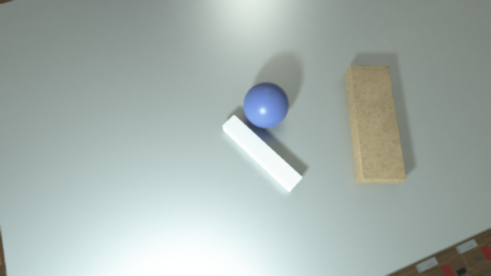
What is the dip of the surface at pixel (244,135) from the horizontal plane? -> roughly 0°
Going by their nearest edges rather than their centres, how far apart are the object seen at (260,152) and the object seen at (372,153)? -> roughly 8.1 cm
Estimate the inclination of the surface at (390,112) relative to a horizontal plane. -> roughly 0°
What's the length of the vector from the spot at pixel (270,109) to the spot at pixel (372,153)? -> roughly 15.8 cm
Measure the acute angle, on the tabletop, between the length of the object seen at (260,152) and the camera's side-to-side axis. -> roughly 44°
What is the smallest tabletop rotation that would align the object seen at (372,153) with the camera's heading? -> roughly 1°
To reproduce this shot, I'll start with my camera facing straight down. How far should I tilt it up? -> roughly 19°
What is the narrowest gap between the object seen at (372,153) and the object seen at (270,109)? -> roughly 9.9 cm
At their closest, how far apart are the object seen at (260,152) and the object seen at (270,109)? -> roughly 0.9 cm
